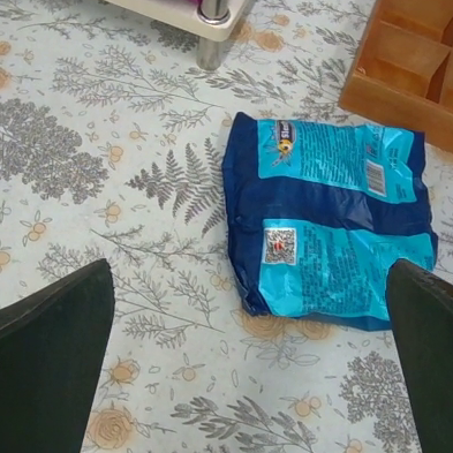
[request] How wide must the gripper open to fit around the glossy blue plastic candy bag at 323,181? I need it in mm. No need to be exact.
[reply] 172 millimetres
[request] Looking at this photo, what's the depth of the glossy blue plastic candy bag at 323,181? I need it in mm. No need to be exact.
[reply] 414 millimetres
